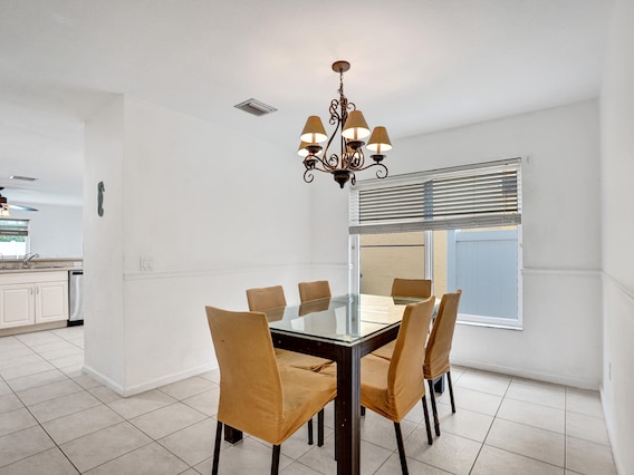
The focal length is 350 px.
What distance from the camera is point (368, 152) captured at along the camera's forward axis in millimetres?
4471

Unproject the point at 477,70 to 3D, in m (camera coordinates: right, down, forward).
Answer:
(1.17, -1.22, 2.58)

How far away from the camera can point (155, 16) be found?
193 centimetres

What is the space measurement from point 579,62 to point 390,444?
2.90 metres

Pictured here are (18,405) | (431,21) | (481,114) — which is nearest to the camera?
(431,21)

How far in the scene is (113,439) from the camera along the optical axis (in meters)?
2.21

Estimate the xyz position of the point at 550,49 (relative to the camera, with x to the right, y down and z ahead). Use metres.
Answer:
(1.53, -1.23, 2.31)

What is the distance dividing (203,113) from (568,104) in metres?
3.39

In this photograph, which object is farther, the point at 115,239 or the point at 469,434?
the point at 115,239

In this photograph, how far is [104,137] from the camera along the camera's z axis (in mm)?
3191

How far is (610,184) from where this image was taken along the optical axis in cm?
239

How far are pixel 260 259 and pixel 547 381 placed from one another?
3.13 meters

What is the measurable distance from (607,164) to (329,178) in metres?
2.95

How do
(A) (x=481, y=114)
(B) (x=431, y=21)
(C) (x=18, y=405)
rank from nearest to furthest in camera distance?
(B) (x=431, y=21) < (C) (x=18, y=405) < (A) (x=481, y=114)

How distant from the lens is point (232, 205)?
3863mm

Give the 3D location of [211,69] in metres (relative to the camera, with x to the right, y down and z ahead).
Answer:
(-0.77, -1.23, 2.54)

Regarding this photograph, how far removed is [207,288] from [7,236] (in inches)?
346

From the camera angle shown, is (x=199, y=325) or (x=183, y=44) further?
(x=199, y=325)

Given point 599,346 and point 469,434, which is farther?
point 599,346

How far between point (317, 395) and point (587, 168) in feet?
10.1

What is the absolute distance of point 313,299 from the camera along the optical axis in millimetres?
3279

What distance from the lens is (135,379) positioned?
293 cm

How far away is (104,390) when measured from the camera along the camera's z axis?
2.99m
